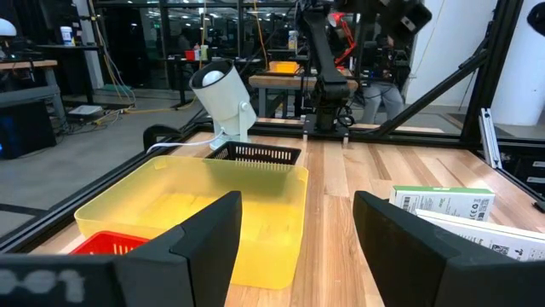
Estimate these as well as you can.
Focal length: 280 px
Tell me the distance between the surface at <475, 24> and the surface at <7, 130>. Report lengths in mm. Digits only. 5590
Kindly provide the distance between the surface at <163, 111> and the surface at <499, 49>. Report lengths in mm. Digits only. 4722
Order the surface at <7, 130> and the surface at <163, 111> by distance to the camera: which is closest? surface at <7, 130>
Which of the surface at <499, 49> and the surface at <239, 213> is at the greater distance from the camera? surface at <499, 49>
I want to know how far the surface at <475, 24> is from the camera. Report lengths in mm. Digits only. 3534
Taking 120 millimetres as the threshold, is the surface at <452, 245> beyond it from the camera? True or false? False.
